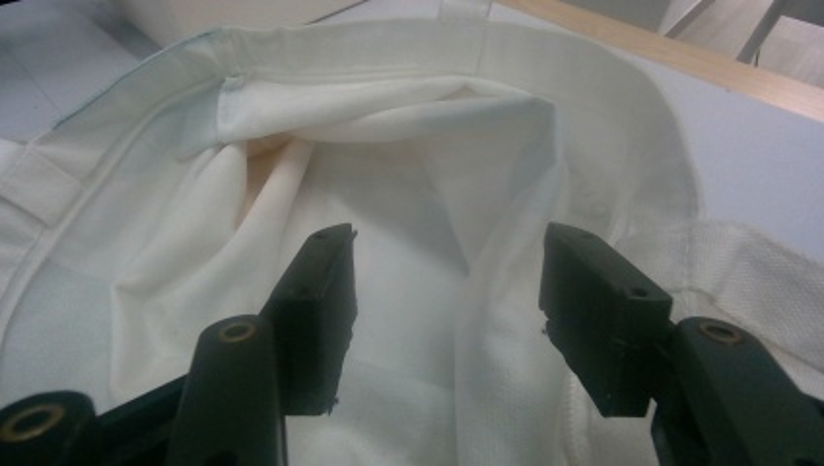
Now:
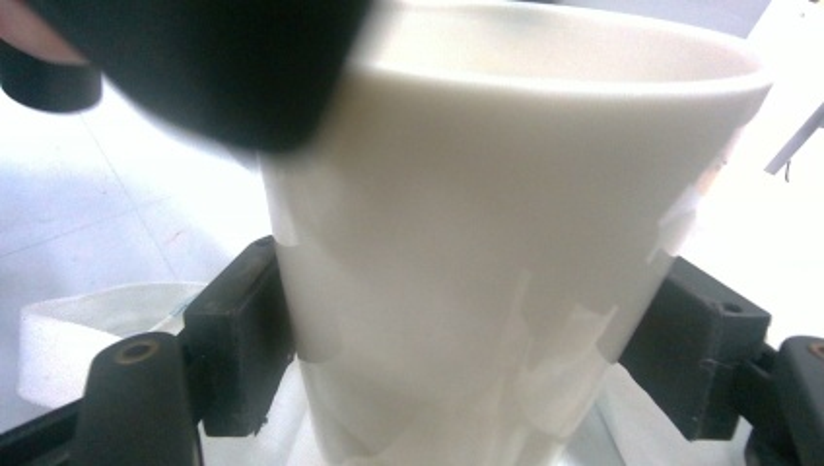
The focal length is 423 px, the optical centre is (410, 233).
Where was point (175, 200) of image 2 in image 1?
hidden
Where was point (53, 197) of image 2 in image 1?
out of view
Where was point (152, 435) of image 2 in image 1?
on the gripper
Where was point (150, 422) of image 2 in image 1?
on the gripper
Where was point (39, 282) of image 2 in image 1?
out of view
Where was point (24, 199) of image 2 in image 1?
out of view
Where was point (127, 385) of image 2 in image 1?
on the gripper
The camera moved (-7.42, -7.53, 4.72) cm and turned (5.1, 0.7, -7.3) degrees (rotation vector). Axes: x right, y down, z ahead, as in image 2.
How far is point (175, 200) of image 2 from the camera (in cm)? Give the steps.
Match in image 1: hidden, so can't triangulate
Estimated depth ≈ 28.6 cm
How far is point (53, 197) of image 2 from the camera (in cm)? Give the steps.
Match in image 1: out of view, so can't triangulate
Estimated depth ≈ 27.4 cm
